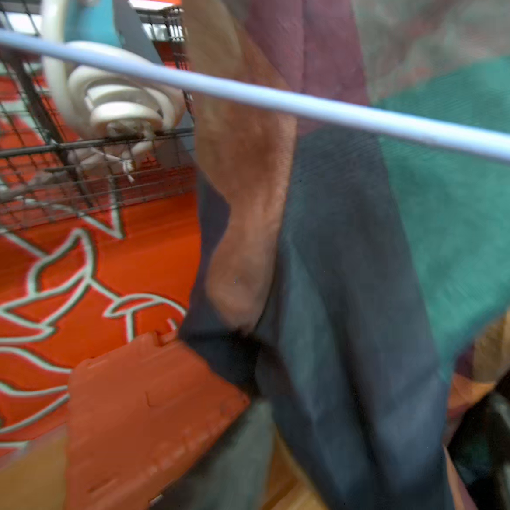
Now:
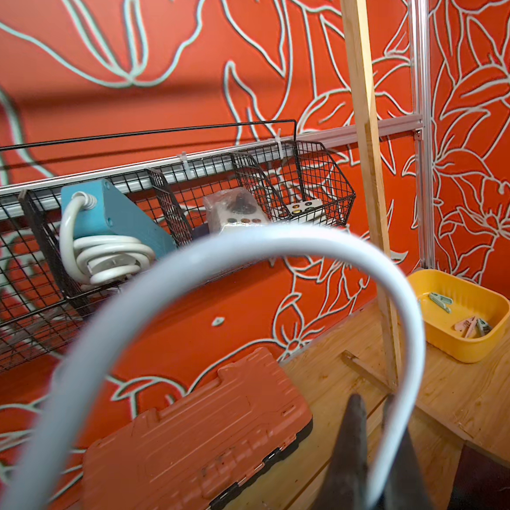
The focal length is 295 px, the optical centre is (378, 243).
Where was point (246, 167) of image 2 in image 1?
hidden
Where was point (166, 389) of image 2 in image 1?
[169, 312]
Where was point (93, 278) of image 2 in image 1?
[96, 114]
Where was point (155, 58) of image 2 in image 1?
out of view
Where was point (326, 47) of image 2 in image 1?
out of view
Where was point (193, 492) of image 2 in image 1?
[209, 430]
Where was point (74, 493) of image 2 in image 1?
[57, 416]
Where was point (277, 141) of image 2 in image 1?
hidden
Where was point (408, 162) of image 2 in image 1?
hidden
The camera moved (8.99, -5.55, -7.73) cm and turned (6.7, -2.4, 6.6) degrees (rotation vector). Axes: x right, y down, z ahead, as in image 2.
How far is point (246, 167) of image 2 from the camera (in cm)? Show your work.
Same point in image 1: hidden, so can't triangulate
Depth by eye ≈ 47.5 cm
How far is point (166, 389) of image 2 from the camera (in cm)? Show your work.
Same point in image 1: (169, 312)
Lens distortion: small, but non-square pixels can throw off triangulation
Depth by eye ≈ 48.9 cm
